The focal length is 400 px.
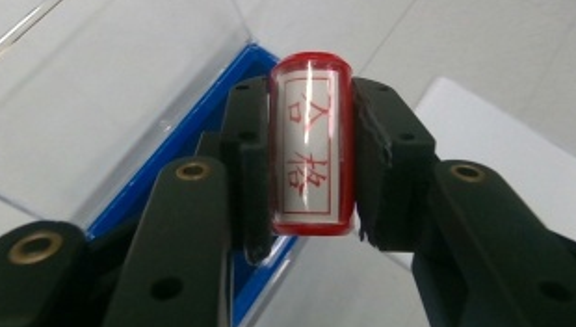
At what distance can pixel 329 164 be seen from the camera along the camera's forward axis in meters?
0.102

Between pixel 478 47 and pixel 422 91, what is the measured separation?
0.170ft

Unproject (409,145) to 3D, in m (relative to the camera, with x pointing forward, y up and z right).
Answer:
(0.082, 0.004, 0.025)

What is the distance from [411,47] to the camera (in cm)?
24.7

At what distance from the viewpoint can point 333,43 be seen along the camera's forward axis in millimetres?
244

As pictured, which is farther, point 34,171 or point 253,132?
point 34,171

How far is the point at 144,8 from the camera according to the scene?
0.796 feet

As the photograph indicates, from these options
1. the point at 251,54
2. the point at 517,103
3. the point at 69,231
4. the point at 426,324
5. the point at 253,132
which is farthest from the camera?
the point at 517,103

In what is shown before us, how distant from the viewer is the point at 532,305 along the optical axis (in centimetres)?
5.2

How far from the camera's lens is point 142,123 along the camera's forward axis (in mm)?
220

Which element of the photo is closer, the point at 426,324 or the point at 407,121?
the point at 407,121

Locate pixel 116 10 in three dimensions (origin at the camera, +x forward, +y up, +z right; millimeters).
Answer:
(241, 94, -106)

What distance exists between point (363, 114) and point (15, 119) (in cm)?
20.5

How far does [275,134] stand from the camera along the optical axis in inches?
4.10

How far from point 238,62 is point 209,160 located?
0.144m

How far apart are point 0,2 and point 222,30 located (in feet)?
0.453

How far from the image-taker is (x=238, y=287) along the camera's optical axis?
18.3 centimetres
